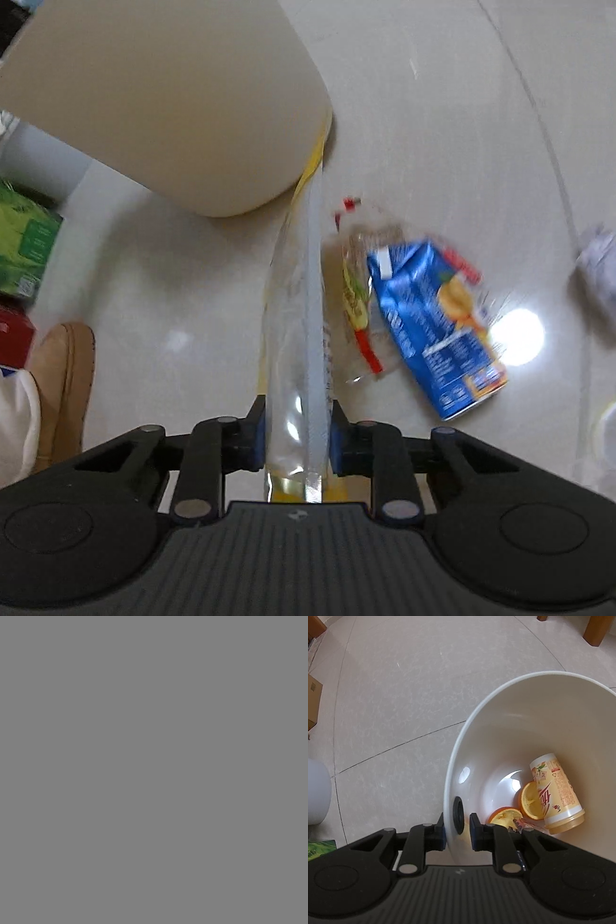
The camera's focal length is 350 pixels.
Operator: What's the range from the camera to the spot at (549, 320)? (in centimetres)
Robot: 15
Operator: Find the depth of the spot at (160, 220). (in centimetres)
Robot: 37
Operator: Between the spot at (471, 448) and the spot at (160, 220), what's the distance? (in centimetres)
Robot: 39
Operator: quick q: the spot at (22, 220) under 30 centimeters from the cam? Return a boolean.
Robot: false
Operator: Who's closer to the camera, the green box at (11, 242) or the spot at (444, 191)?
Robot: spot at (444, 191)
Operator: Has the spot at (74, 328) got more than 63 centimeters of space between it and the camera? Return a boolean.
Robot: false
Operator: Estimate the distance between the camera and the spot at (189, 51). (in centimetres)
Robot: 14
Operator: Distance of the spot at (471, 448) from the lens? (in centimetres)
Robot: 8
